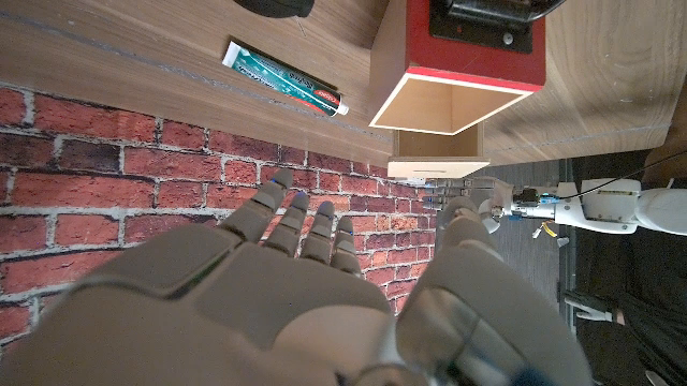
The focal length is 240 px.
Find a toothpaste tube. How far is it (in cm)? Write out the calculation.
Pixel: (261, 69)
Opposite edges: (227, 51), (347, 110)
Span in the image = sqrt((347 - 227)^2 + (110 - 51)^2) = 134 px
Physical span ≈ 18.1 cm
Distance = focal length * physical span / span in the image = 240 * 18.1 / 134 = 32.4 cm
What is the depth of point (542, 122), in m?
0.48
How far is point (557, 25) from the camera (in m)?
0.24
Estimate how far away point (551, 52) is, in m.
0.28
